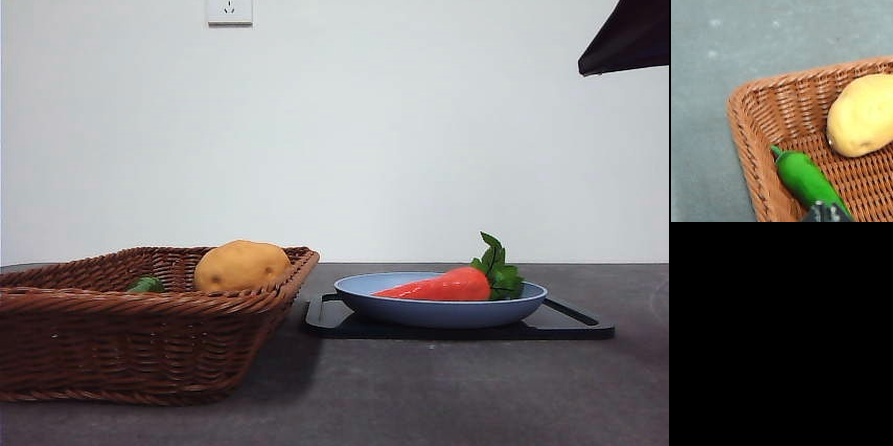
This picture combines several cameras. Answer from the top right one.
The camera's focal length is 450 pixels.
Question: distance camera the potato at (869, 114)
Report lengths in inches.
Answer: 15 inches

Question: For this image, determine the depth of the spot at pixel (868, 65). Report lengths in inches.
Answer: 17 inches

Question: Give me the depth of the green pepper at (804, 178). Report lengths in inches.
Answer: 14 inches

Question: Tell me the distance between the green pepper at (804, 178) and the potato at (869, 114). Report lengths in inches.
Answer: 3 inches

Question: Not the pixel distance, the real one: how far is the spot at pixel (851, 169) from the spot at pixel (719, 81), in inches?
Answer: 8 inches

Question: Is the spot at pixel (833, 20) or is the spot at pixel (719, 81) the farther one from the camera?
Answer: the spot at pixel (833, 20)

